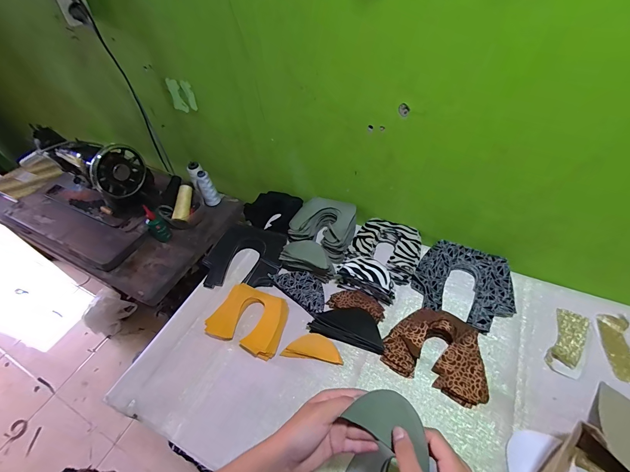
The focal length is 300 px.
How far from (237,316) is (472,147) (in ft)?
1.905

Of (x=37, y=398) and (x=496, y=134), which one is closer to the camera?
(x=496, y=134)

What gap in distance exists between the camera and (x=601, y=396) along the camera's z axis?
52.2cm

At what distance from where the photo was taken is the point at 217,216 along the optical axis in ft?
2.997

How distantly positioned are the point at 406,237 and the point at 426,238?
0.224ft

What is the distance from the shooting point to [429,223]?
0.735 meters

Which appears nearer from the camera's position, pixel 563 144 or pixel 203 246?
pixel 563 144

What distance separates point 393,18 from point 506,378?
25.37 inches

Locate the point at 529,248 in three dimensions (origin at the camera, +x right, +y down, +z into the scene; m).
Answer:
(0.444, 0.025, 0.630)

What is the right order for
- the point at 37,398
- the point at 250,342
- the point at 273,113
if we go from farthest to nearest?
the point at 37,398, the point at 273,113, the point at 250,342

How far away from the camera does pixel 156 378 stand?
61.7 cm

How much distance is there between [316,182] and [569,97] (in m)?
0.524

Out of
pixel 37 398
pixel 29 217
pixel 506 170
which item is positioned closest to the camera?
pixel 506 170

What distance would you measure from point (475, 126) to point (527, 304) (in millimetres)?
398

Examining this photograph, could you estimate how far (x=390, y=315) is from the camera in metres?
0.657

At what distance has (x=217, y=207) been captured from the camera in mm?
927

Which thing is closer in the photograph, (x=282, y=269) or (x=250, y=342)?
(x=250, y=342)

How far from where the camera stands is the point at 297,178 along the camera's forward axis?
0.826 meters

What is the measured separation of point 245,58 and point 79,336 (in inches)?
64.46

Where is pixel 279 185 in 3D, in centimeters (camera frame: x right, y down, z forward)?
(-10.1, -14.5, 87.3)

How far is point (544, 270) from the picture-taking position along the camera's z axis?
651 mm

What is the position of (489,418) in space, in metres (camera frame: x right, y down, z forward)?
(0.300, 0.315, 0.522)

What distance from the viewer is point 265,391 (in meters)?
0.583
